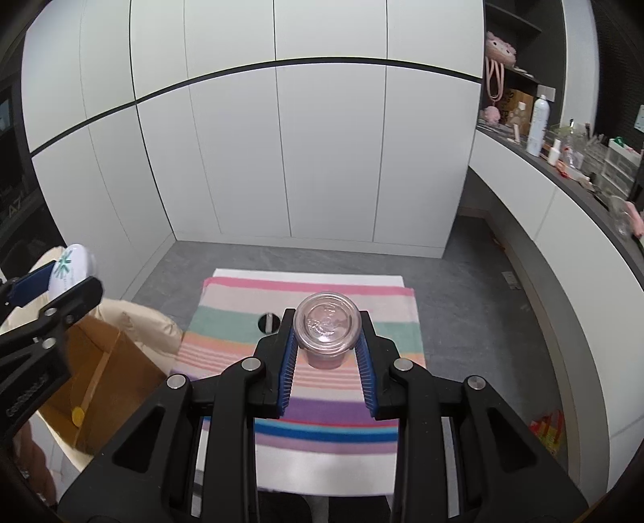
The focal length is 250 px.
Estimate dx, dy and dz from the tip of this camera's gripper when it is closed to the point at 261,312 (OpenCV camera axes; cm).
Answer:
(-15.2, 10.4, 45.5)

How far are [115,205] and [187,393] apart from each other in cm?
146.9

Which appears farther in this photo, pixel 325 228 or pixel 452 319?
pixel 325 228

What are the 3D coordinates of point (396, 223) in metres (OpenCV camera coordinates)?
(0.391, -0.169, 1.283)

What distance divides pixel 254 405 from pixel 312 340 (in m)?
0.04

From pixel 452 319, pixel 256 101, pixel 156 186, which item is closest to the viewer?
pixel 256 101

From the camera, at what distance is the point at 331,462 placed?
1.061ft

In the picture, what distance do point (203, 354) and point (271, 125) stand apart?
3.227ft

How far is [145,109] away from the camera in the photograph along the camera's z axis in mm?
963

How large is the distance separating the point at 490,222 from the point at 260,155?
172.9 cm

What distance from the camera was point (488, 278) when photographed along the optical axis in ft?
4.06

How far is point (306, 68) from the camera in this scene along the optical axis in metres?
0.83

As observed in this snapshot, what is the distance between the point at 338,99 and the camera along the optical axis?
91.1cm

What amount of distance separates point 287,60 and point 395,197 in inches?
32.74

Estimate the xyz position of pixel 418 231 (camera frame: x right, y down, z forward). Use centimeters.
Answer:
(52.6, -12.9, 129.2)

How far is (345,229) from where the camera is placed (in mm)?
1352

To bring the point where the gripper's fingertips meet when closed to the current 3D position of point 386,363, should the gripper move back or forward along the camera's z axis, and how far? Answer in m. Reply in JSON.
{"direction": "back", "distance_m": 0.052}

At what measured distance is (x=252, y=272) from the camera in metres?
0.69

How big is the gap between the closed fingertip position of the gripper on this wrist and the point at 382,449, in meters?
0.39

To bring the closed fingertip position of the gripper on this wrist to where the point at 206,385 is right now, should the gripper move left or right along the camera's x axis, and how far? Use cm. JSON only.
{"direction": "left", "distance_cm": 3.9}

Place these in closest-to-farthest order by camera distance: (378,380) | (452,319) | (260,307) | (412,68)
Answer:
1. (378,380)
2. (260,307)
3. (412,68)
4. (452,319)

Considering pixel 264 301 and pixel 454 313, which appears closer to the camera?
pixel 264 301

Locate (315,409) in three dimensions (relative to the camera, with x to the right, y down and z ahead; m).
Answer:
(-0.014, 0.293, 0.404)

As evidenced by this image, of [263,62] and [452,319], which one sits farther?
[452,319]

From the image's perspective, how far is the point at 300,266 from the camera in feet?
4.48

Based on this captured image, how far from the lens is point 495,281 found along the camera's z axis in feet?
3.99

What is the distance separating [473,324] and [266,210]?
4.075 ft
